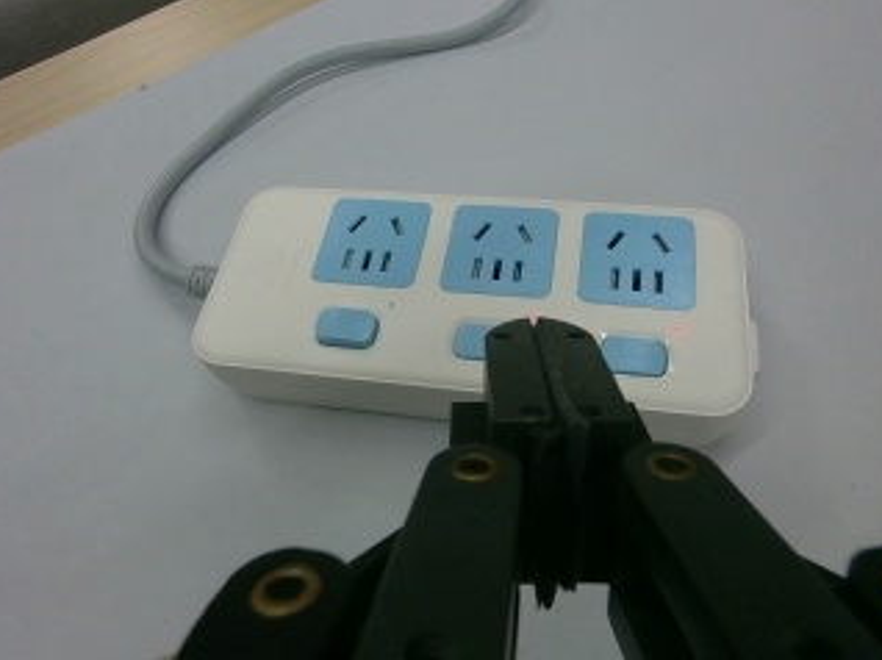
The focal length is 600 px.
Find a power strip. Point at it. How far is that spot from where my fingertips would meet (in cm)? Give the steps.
Where the fingertips would meet: at (540, 362), depth ≈ 11.2 cm
Power strip: at (370, 284), depth ≈ 18.8 cm
Forward = object depth - fingertip depth = 18.8 - 11.2 = 7.6 cm
Right of the fingertips ≈ -4.6 cm
Down from the fingertips ≈ -2.0 cm
Straight-line distance = √(forward² + right² + down²) = √(7.6² + (-4.6)² + (-2.0)²) = 9.1 cm
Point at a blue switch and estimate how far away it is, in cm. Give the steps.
Pixel: (345, 328)
Edges: (317, 328), (378, 328)
Apparent size = 378 - 317 = 61 px
True size ≈ 1.9 cm
Distance = focal length · true size / apparent size = 600 · 1.9 / 61 = 18.7 cm
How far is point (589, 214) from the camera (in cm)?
19.3
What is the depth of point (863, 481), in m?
0.175
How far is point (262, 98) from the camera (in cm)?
27.4
